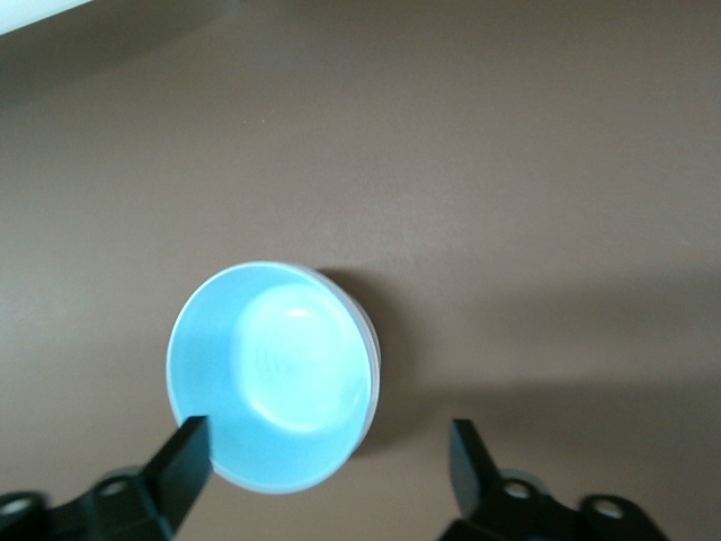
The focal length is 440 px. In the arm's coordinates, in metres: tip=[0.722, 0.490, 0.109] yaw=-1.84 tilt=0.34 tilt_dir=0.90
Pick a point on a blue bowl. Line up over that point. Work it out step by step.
Blue bowl: at (274, 354)
Going straight down, the gripper lands at: (381, 388)
Gap right in the picture ~ -0.073 m
Gap up in the picture ~ 0.012 m
Picture right, in the arm's axes = (cos(yaw), sin(yaw)) = (cos(-1.84), sin(-1.84)) = (-0.266, -0.964)
Picture up, in the arm's axes = (-sin(yaw), cos(yaw)) = (0.964, -0.266)
Move = gap right * picture right + gap up * picture up = -0.073 * (-0.266, -0.964) + 0.012 * (0.964, -0.266) = (0.031, 0.067) m
Goal = tip + move = (0.722, 0.490) + (0.031, 0.067) = (0.753, 0.557) m
Length of the move = sqrt(0.031**2 + 0.067**2) = 0.074 m
Lined up before moving (within 0.02 m)? 0.074 >= 0.02, so no
